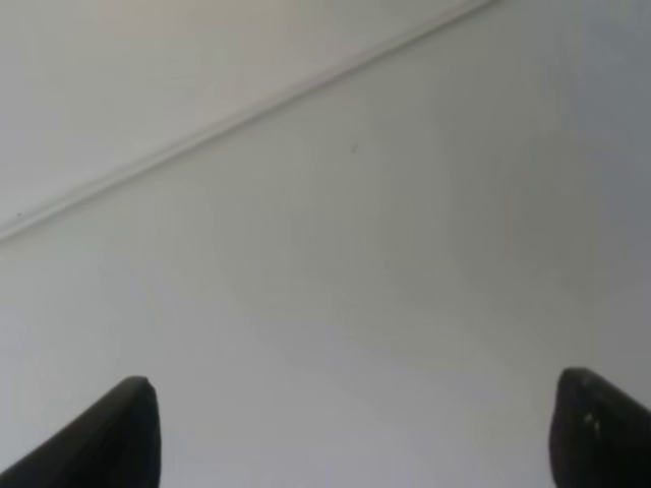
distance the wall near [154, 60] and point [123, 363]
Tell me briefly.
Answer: About 0.133 m apart.
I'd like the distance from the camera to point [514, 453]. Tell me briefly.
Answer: 0.310 m, roughly.
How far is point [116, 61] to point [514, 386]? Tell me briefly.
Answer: Estimated: 0.245 m.
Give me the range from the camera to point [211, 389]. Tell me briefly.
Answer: Looks like 0.269 m.
